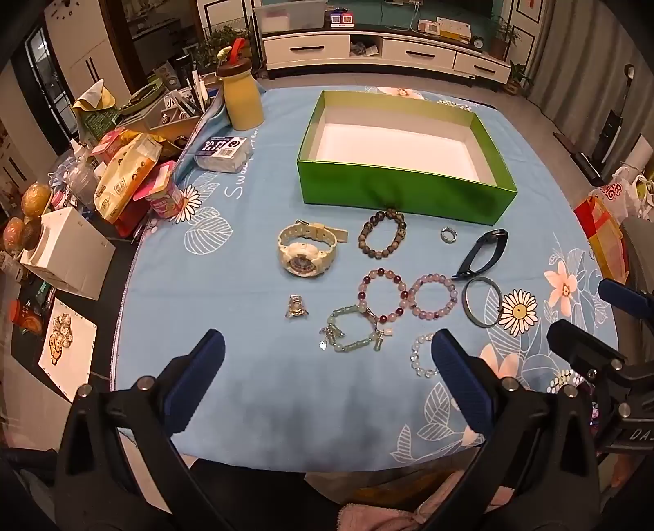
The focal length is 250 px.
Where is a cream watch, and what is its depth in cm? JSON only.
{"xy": [301, 259], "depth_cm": 25.6}
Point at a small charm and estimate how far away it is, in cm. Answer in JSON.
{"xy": [296, 306], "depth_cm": 25.8}
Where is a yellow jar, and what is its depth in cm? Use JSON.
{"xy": [241, 94], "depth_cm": 36.8}
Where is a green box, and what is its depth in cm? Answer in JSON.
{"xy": [387, 133], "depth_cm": 40.2}
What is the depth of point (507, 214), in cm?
31.6
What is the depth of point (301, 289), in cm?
27.2
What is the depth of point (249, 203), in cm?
33.4
